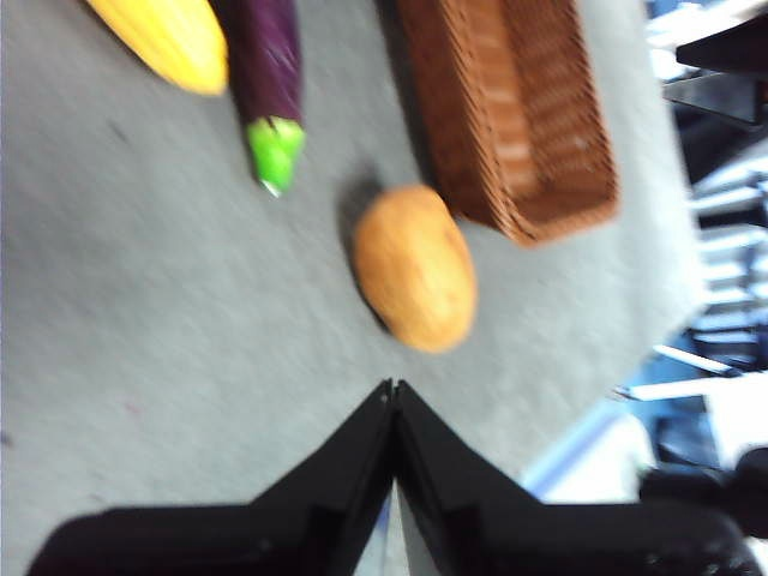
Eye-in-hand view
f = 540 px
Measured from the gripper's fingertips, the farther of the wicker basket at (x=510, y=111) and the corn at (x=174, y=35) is the wicker basket.
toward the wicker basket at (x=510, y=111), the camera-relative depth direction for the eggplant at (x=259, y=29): farther
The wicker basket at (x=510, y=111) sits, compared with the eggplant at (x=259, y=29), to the right in the photo.
